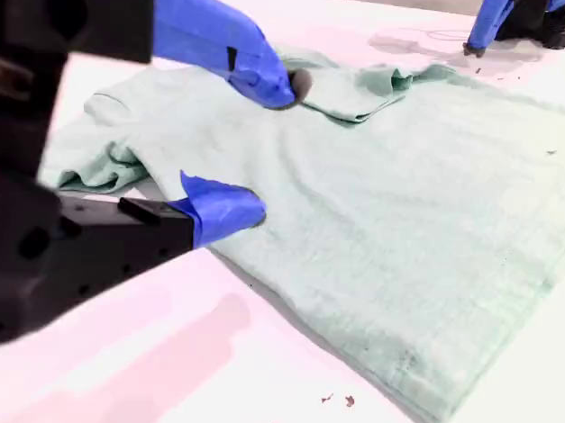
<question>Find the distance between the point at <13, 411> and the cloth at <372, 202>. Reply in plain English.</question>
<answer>26.6 centimetres</answer>
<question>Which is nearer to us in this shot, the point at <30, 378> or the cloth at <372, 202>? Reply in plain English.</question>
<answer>I'd say the point at <30, 378>.</answer>
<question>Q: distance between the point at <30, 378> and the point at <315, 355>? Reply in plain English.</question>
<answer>16.6 centimetres</answer>
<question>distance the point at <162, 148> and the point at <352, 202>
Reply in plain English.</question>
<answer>Approximately 20.3 centimetres.</answer>
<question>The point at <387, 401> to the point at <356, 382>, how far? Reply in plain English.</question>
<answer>About 1.8 centimetres.</answer>
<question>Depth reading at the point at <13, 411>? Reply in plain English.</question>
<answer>Roughly 19.2 centimetres from the viewpoint.</answer>
